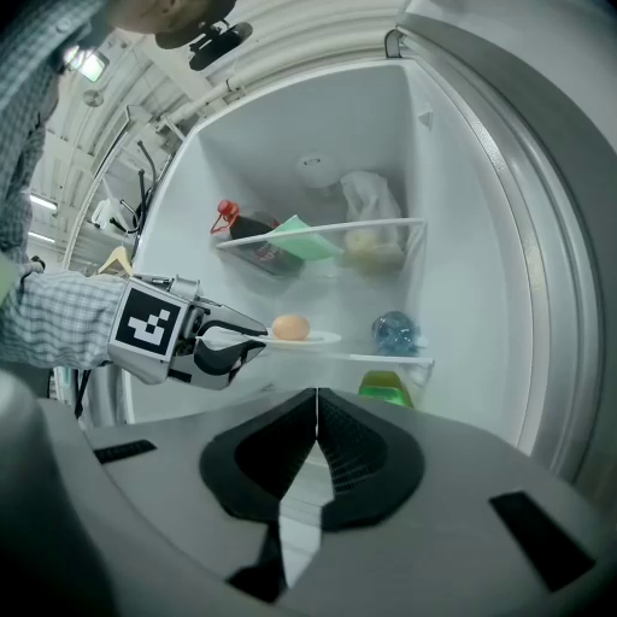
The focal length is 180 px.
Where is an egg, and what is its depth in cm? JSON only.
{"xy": [288, 327], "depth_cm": 26.4}
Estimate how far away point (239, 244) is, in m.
0.350
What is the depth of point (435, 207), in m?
0.201
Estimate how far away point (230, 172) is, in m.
0.373
